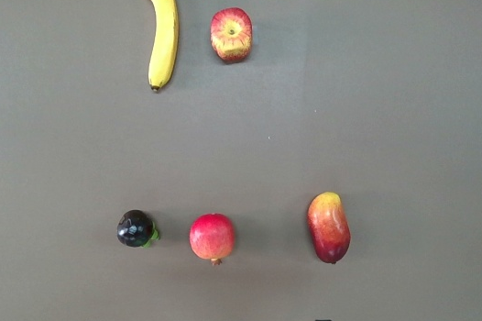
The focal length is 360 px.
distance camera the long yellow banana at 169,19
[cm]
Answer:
approximately 54.4 cm
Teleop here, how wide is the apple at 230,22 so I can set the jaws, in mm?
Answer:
approximately 60 mm
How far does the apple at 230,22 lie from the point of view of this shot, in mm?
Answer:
approximately 522 mm
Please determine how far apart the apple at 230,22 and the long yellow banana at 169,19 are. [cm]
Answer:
approximately 9.7 cm
